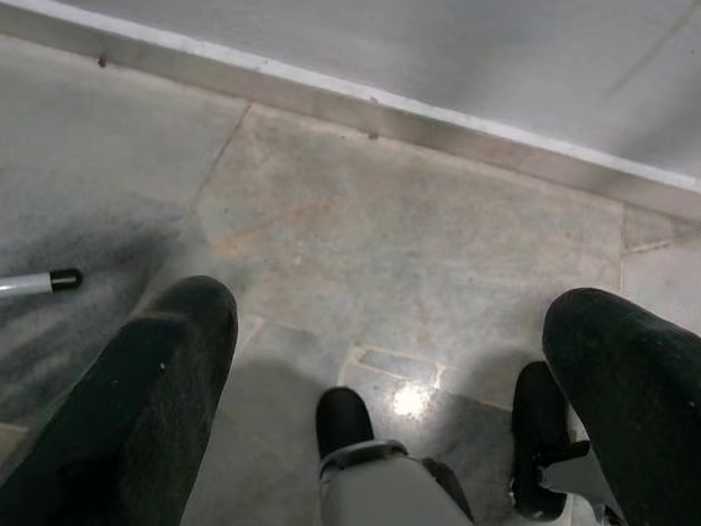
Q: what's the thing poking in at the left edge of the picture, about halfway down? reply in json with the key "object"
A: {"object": "a light grey or white stick-like thing with a black rounded tip"}
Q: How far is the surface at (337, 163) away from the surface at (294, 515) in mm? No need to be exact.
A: Approx. 465 millimetres.
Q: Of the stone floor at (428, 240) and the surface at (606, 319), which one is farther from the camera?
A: The stone floor at (428, 240).
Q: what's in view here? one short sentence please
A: there's a stone floor, a pale wall, legs in dark trousers, dark footwear, a grey device at the bottom and a light stick with a black tip.
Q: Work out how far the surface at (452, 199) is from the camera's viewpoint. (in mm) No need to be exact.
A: Approx. 709 millimetres.
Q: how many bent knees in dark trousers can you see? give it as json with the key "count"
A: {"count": 2}
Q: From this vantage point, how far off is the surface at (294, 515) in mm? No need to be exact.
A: Approx. 622 millimetres.
